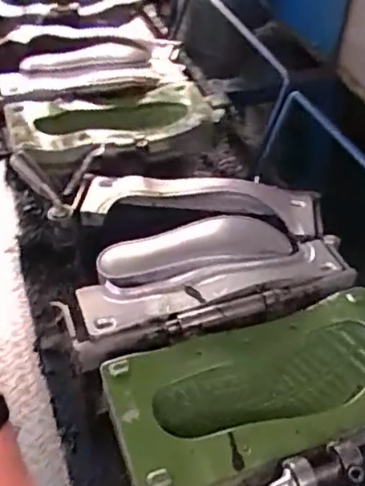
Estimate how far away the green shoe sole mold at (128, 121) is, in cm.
97.6
